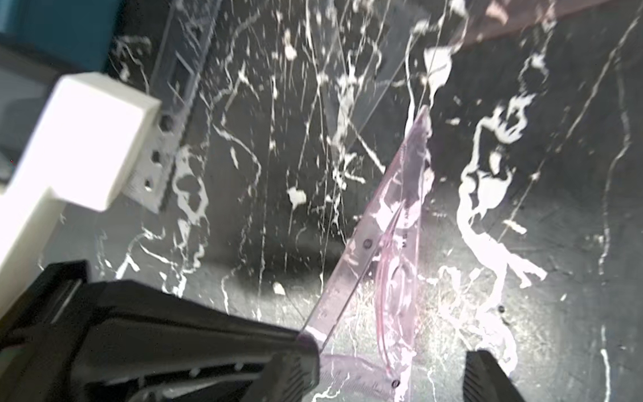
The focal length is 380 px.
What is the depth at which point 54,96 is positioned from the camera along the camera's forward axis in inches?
4.20

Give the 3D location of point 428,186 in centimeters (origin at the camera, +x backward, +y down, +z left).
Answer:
(-18.8, -0.7, -5.5)

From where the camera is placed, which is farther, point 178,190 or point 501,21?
point 178,190

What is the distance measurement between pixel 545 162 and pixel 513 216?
0.092ft

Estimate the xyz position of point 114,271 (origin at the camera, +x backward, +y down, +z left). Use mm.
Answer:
(-285, 40, 132)

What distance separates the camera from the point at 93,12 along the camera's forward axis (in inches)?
8.99

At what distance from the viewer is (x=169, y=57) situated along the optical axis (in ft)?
0.791

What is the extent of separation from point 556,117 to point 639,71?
0.038 m

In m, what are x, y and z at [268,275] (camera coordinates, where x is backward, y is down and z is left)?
(-0.236, 0.039, 0.028)

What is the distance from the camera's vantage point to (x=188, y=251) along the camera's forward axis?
257 mm

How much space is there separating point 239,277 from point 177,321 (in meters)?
0.089

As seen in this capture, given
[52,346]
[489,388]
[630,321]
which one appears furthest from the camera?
[630,321]

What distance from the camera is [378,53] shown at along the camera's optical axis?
0.614 ft

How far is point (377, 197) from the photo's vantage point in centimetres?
20.1

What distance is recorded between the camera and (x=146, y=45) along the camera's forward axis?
9.72 inches

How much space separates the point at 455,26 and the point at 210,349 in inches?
6.41

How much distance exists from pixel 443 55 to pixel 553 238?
97 mm

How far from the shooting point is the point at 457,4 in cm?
16.7

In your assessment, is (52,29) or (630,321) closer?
(630,321)

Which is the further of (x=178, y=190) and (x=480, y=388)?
(x=178, y=190)

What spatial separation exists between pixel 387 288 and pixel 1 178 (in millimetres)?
157

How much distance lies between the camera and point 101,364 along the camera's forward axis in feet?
0.445

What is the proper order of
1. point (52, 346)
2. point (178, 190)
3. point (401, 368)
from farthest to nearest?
point (178, 190), point (401, 368), point (52, 346)
